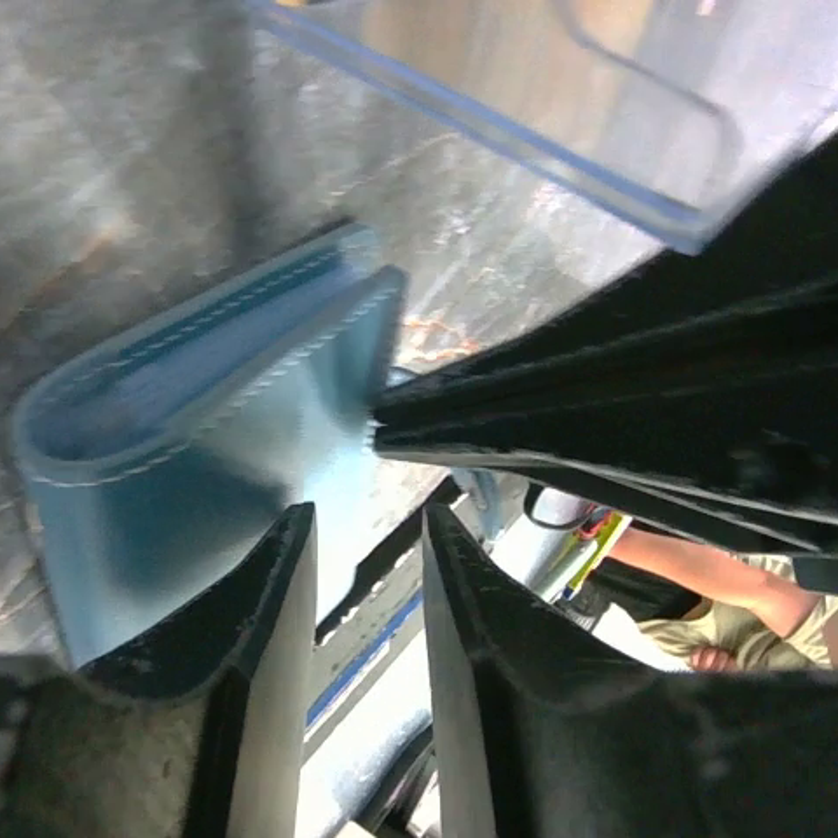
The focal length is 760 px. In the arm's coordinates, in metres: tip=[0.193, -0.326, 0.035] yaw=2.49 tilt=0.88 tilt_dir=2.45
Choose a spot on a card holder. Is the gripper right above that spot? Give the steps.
Card holder: pixel (194, 428)
Where the gripper would land: (324, 484)
Gap right in the picture ≈ -0.025 m
Gap up in the picture ≈ 0.044 m
Picture right, in the arm's axes = (cos(yaw), sin(yaw)) = (cos(2.49), sin(2.49)) = (-0.795, 0.606)
Picture up, in the arm's axes = (-sin(yaw), cos(yaw)) = (-0.606, -0.795)
Move = gap right × picture right + gap up × picture up = -0.025 × (-0.795, 0.606) + 0.044 × (-0.606, -0.795) = (-0.007, -0.050) m
Target = tip + move = (0.193, -0.326) + (-0.007, -0.050) = (0.186, -0.376) m
Distance to move = √((-0.007)² + (-0.050)²) = 0.050 m
Lined up (within 0.02 m)? 0.050 ≥ 0.02, so no
